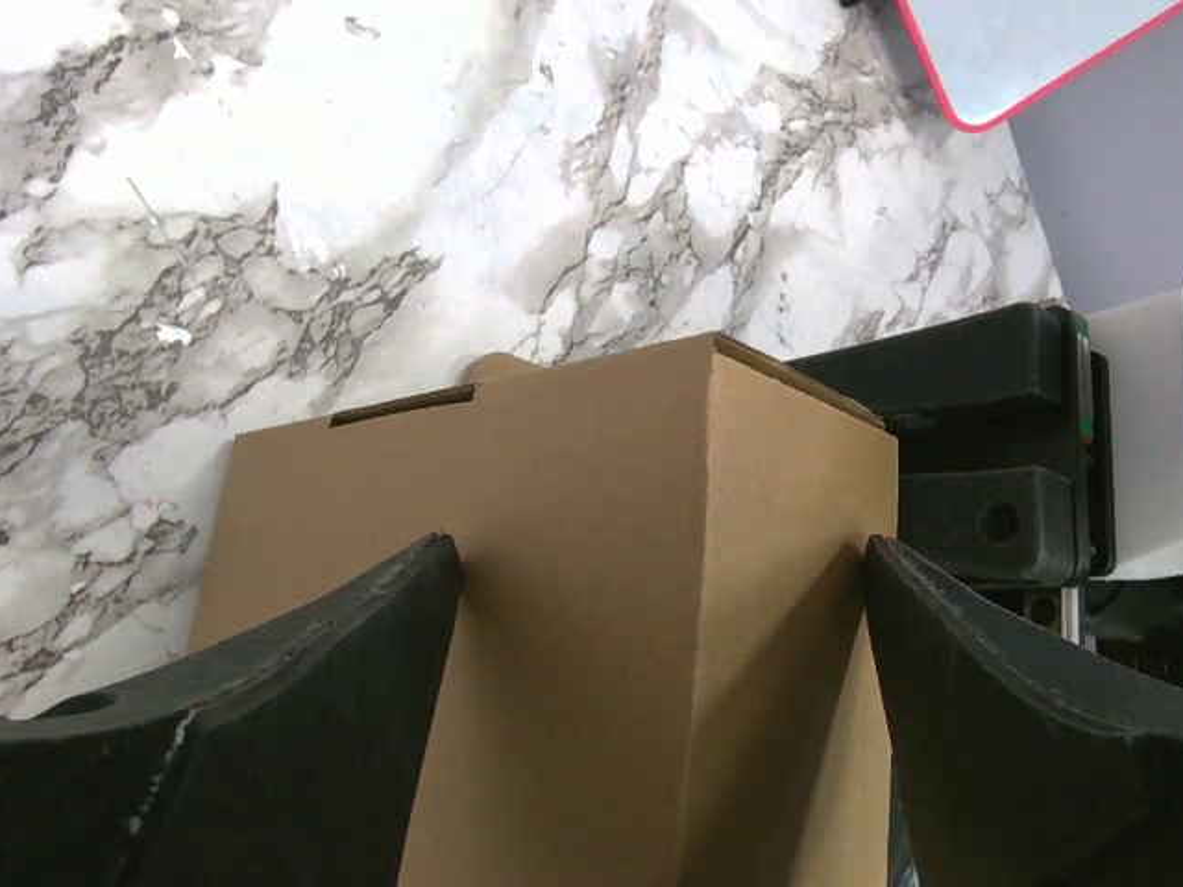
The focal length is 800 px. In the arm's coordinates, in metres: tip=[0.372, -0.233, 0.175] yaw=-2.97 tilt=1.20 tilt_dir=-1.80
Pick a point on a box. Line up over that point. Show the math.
Box: at (655, 485)
Spot straight below the gripper: (660, 554)
Gap right in the picture ≈ -0.019 m
Gap up in the picture ≈ 0.009 m
Picture right, in the arm's axes = (cos(yaw), sin(yaw)) = (cos(-2.97), sin(-2.97)) = (-0.985, -0.171)
Picture up, in the arm's axes = (-sin(yaw), cos(yaw)) = (0.171, -0.985)
Move = gap right · picture right + gap up · picture up = -0.019 · (-0.985, -0.171) + 0.009 · (0.171, -0.985) = (0.020, -0.006) m
Target = tip + move = (0.372, -0.233) + (0.020, -0.006) = (0.392, -0.239) m
Length of the move = √(0.020² + (-0.006)²) = 0.021 m
Lined up already (within 0.02 m)? 0.021 ≥ 0.02, so no
